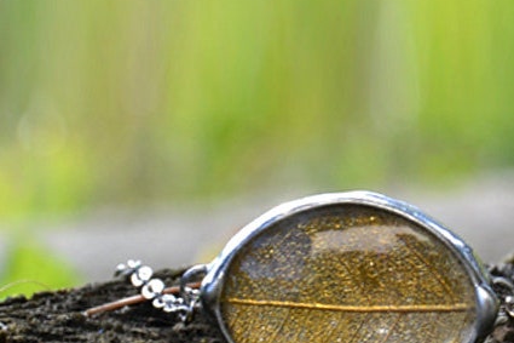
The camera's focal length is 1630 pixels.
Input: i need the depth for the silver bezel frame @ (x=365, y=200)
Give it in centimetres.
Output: 15.6
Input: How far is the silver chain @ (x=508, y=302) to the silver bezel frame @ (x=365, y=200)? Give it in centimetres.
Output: 2.0
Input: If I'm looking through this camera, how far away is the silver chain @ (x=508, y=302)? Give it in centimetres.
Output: 16.5
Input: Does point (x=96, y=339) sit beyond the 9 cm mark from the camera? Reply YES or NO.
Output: YES
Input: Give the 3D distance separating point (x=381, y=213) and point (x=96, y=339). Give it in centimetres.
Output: 3.1
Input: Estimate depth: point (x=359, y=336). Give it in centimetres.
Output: 15.8
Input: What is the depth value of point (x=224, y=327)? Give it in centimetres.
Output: 15.8
